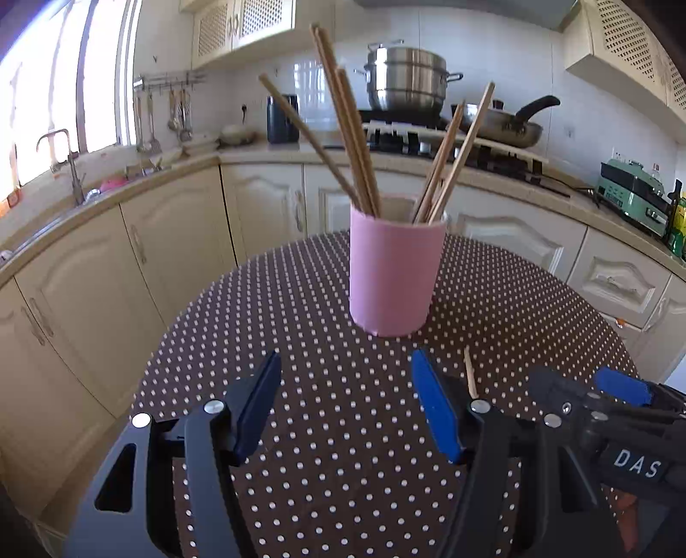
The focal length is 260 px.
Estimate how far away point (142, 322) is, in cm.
73.4
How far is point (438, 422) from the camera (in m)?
0.08
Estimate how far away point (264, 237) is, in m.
0.97
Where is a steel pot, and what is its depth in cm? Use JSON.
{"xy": [406, 78], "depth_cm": 60.8}
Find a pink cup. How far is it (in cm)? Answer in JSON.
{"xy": [394, 254], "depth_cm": 19.0}
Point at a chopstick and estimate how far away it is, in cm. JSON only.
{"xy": [284, 105], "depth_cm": 15.3}
